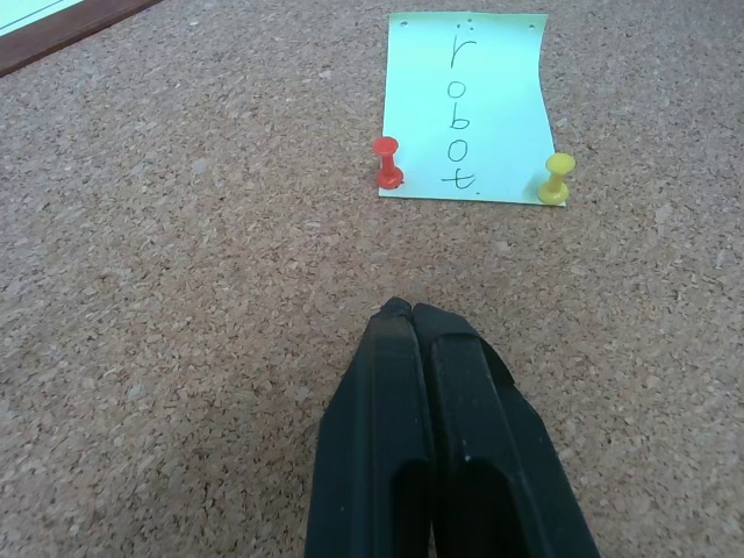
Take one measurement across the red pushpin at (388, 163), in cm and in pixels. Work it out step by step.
True size ≈ 1.5 cm
Edge pixels: (385, 136), (391, 189)
Size in pixels = sqrt((391 - 385)^2 + (189 - 136)^2) = 53 px
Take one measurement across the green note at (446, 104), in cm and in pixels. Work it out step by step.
True size ≈ 5.1 cm
Edge pixels: (385, 101), (545, 110)
Size in pixels = sqrt((545 - 385)^2 + (110 - 101)^2) = 160 px
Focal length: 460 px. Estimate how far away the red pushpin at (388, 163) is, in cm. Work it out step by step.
Depth = focal length * true size / size in pixels = 460 * 1.5 / 53 = 13.0 cm
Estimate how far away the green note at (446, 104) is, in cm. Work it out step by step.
Depth = focal length * true size / size in pixels = 460 * 5.1 / 160 = 14.7 cm
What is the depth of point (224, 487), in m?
0.090
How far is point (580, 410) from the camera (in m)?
0.097
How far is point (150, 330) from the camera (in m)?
0.106
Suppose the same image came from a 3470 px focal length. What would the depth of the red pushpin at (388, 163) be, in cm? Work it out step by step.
Depth = focal length * true size / size in pixels = 3470 * 1.5 / 53 = 98.2 cm
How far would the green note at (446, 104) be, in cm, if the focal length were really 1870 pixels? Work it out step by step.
Depth = focal length * true size / size in pixels = 1870 * 5.1 / 160 = 59.6 cm
